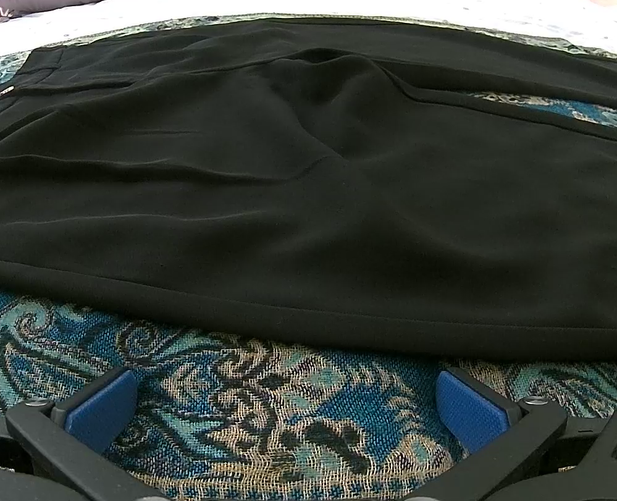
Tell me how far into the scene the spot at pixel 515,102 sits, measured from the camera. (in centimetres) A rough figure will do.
It's about 35 centimetres away.
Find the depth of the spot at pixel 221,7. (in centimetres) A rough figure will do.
Maybe 66 centimetres.
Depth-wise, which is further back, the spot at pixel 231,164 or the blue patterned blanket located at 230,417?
That would be the spot at pixel 231,164.
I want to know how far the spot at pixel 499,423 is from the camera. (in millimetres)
Estimated at 94 millimetres.
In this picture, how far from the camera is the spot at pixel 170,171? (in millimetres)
225 millimetres from the camera.
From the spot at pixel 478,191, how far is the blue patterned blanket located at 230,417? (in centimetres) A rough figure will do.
17 centimetres
